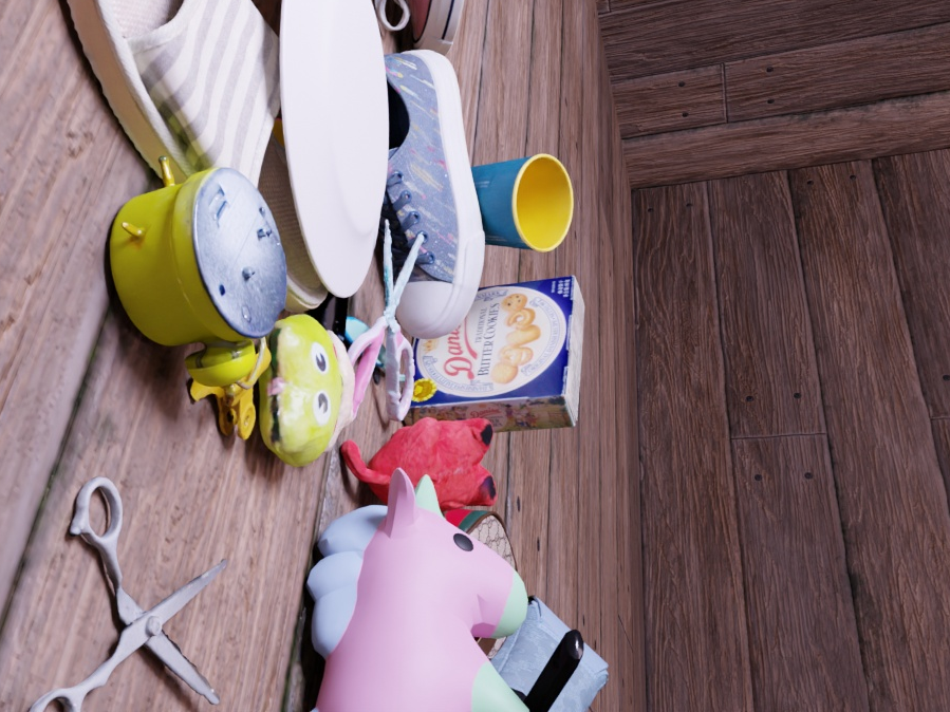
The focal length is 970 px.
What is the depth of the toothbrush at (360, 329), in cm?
75.1
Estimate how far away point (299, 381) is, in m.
0.57
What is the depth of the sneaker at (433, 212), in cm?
77.3
